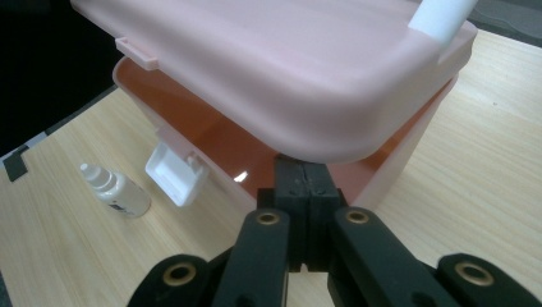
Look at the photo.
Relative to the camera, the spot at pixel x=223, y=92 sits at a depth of 3.9 inches.
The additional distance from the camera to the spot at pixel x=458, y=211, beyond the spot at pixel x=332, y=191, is 6.5 inches.
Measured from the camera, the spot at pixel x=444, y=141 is 11.2 inches away.
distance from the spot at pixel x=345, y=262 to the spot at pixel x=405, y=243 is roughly 8.1 inches
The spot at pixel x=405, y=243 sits 9.3 inches from the camera.
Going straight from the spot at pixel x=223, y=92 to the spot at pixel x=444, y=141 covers 10.6 inches.
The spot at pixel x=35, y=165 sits 13.8 inches from the camera.
